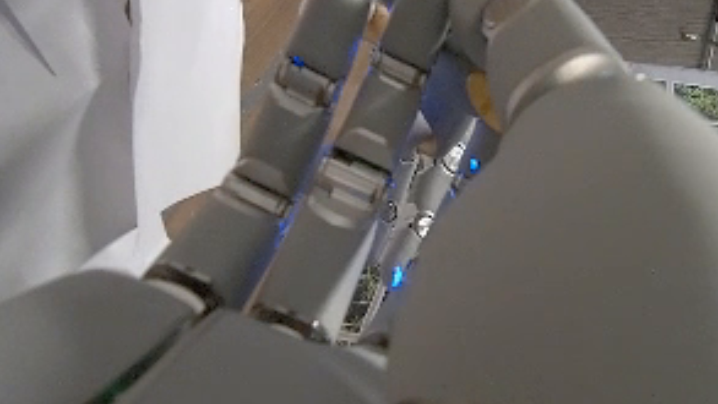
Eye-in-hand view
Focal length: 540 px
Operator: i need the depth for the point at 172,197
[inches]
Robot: I'd estimate 18.2 in.
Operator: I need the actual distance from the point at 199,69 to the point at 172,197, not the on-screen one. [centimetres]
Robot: Straight line: 10.1 cm.
